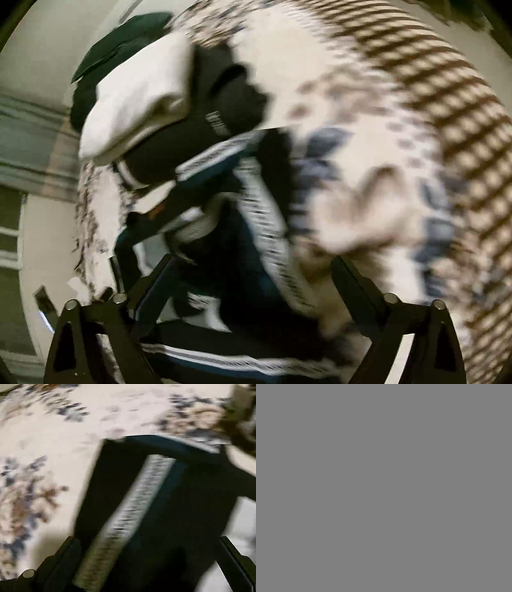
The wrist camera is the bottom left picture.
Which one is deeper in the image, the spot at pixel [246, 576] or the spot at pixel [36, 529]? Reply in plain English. The more distant is the spot at pixel [36, 529].
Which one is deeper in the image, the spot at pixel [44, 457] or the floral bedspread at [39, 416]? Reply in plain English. The more distant is the floral bedspread at [39, 416].
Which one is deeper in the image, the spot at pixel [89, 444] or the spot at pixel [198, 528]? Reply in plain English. The more distant is the spot at pixel [89, 444].
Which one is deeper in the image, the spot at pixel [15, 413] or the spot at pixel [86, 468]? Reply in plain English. The more distant is the spot at pixel [15, 413].
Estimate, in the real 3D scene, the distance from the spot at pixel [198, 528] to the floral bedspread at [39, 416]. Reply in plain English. 21.0 inches or so.
